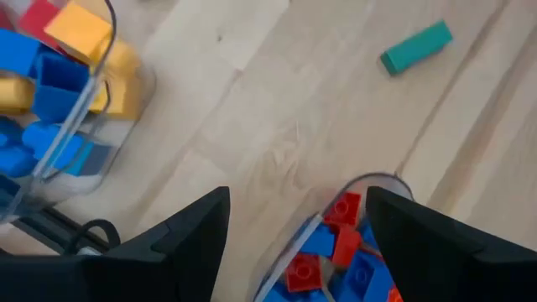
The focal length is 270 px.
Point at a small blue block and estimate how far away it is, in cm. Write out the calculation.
Location: (21, 49)
Opposite edges: (16, 73), (27, 37)
Span in the image = √((27 - 16)² + (73 - 37)²) = 38 px
Actual span ≈ 3.2 cm
Depth = focal length · actual span / span in the image = 270 · 3.2 / 38 = 22.7 cm
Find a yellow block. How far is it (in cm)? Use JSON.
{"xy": [15, 87], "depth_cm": 22.8}
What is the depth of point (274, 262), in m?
0.269
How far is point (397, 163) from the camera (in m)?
0.283
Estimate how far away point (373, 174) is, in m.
0.280
